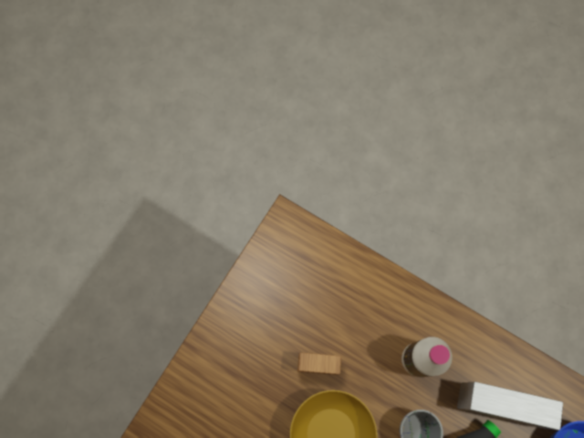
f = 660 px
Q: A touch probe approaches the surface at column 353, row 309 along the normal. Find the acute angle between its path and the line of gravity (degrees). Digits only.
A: 0
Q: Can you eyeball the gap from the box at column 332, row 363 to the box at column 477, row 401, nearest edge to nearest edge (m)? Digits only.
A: 0.216
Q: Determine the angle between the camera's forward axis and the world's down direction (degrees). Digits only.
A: 15
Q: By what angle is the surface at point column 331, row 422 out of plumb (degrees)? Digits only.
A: 90
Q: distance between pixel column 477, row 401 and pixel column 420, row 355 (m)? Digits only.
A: 0.126
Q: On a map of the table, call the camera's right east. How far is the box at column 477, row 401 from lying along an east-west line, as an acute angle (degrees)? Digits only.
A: 13
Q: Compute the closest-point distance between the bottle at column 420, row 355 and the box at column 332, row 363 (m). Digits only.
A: 0.113
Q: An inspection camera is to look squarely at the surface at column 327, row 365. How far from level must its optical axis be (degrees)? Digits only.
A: 90
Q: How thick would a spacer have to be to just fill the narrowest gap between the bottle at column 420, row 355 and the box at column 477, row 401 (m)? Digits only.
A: 0.051
